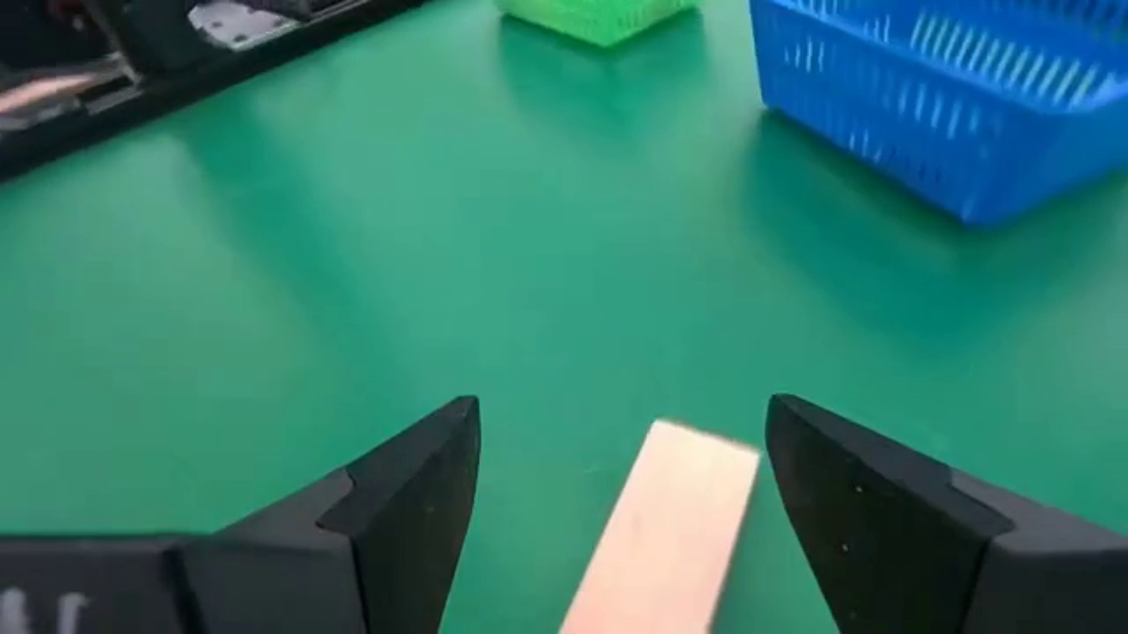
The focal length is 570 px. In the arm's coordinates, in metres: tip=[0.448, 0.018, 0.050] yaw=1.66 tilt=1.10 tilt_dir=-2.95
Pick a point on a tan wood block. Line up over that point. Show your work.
Tan wood block: pixel (661, 525)
Going straight down, the gripper lands at: (641, 510)
Offset right in the picture ≈ 0.005 m
Offset up in the picture ≈ -0.004 m
Picture right, in the arm's axes = (cos(yaw), sin(yaw)) = (cos(1.66), sin(1.66)) = (-0.089, 0.996)
Picture up, in the arm's axes = (-sin(yaw), cos(yaw)) = (-0.996, -0.089)
Move = offset right × picture right + offset up × picture up = 0.005 × (-0.089, 0.996) + (-0.004) × (-0.996, -0.089) = (0.004, 0.005) m
Goal = tip + move = (0.448, 0.018) + (0.004, 0.005) = (0.452, 0.023) m
Distance to move = √(0.004² + 0.005²) = 0.006 m
Lined up before the move (within 0.02 m)? 0.006 < 0.02, so yes
